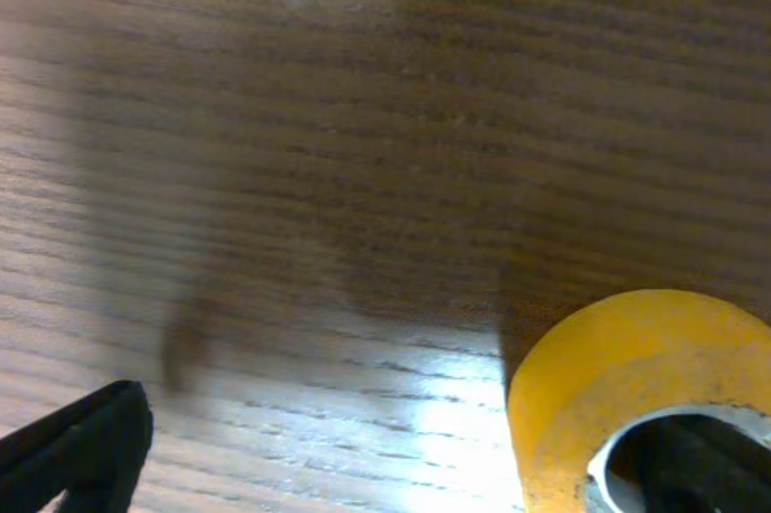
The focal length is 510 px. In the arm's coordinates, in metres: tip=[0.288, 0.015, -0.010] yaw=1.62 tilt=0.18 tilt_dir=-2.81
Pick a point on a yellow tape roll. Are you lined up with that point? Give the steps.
Yellow tape roll: at (666, 359)
Going straight down, the gripper lands at: (385, 400)
Error right in the picture ≈ 0.040 m
Error up in the picture ≈ 0.022 m
Picture right, in the arm's axes = (cos(yaw), sin(yaw)) = (cos(1.62), sin(1.62)) = (-0.049, 0.999)
Picture up, in the arm's axes = (-sin(yaw), cos(yaw)) = (-0.999, -0.049)
Move = error right × picture right + error up × picture up = 0.040 × (-0.049, 0.999) + 0.022 × (-0.999, -0.049) = (-0.024, 0.039) m
Target = tip + move = (0.288, 0.015) + (-0.024, 0.039) = (0.264, 0.054) m
Distance to move = √((-0.024)² + 0.039²) = 0.046 m
Lined up (within 0.02 m)? 0.046 ≥ 0.02, so no
